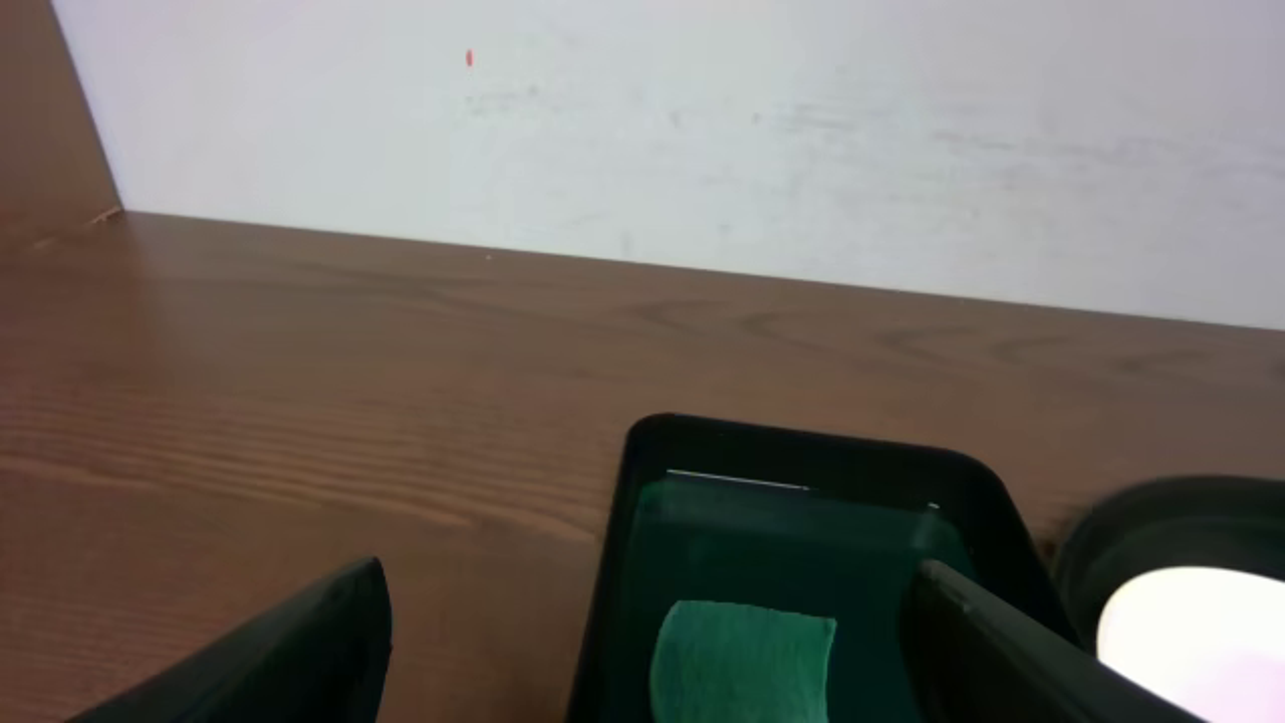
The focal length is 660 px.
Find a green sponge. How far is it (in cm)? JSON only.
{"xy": [743, 653], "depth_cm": 23.6}
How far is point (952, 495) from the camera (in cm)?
33.2
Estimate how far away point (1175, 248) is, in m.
0.554
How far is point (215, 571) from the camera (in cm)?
28.6
